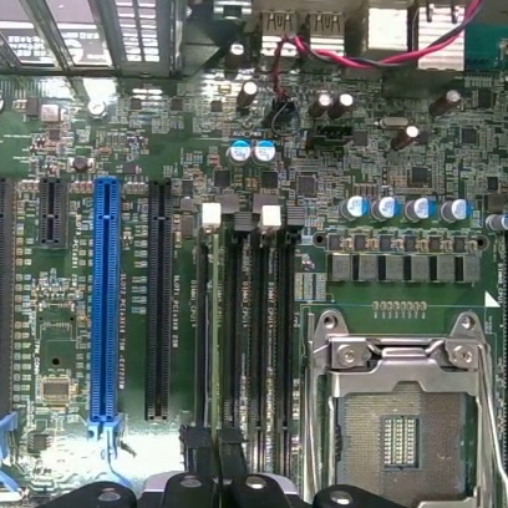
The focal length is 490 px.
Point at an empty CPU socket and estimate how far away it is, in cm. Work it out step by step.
Pixel: (401, 431)
Opposite edges: (321, 413), (487, 418)
Span in pixels = sqrt((487 - 321)^2 + (418 - 413)^2) = 166 px
True span: about 6.7 cm
Distance = focal length * true span / span in pixels = 490 * 6.7 / 166 = 19.8 cm
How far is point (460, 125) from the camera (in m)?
0.198
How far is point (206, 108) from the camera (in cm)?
19.4
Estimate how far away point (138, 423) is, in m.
0.190
